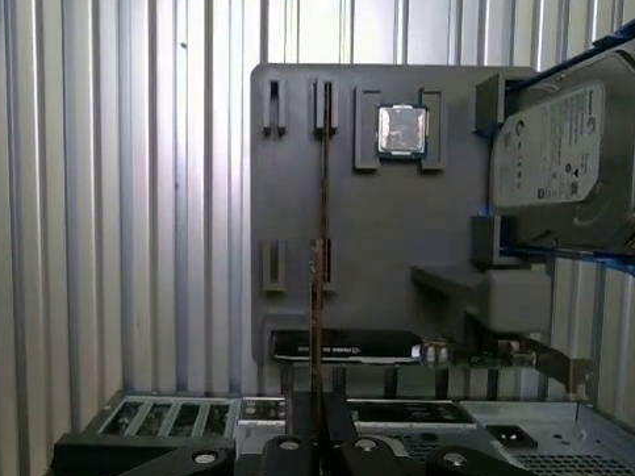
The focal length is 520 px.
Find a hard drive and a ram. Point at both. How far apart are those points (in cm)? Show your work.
Hard drive: pixel (572, 155), depth ≈ 27.4 cm
Ram: pixel (325, 193), depth ≈ 36.2 cm
Offset in the image plane ≈ 12.4 cm
Depth offset = 36.2 − 27.4 = 8.8 cm
Distance = √(offset in the image plane² + depth offset²) = √(12.4² + 8.8²) = 15.2 cm
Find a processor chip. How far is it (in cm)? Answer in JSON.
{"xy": [404, 130], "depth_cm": 35.5}
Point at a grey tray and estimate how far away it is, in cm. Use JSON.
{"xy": [381, 236], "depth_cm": 37.3}
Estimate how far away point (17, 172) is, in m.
0.37
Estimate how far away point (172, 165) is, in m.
0.37
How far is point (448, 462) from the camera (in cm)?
11.2
